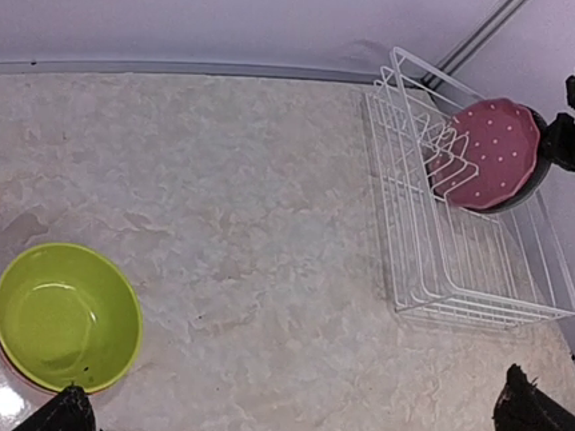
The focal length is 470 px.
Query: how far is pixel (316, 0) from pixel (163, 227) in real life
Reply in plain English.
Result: Around 0.389m.
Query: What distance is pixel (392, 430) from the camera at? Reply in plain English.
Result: Roughly 0.481m from the viewpoint.
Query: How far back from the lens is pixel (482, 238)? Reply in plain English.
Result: I'd say 0.756m.
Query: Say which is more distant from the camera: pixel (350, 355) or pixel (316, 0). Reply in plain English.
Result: Pixel (316, 0) is the farther one.
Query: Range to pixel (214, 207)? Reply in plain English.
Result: Somewhere near 0.512m.
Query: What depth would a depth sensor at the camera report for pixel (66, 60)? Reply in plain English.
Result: Maybe 0.516m.
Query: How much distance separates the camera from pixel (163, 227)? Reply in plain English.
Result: 0.467m, roughly.
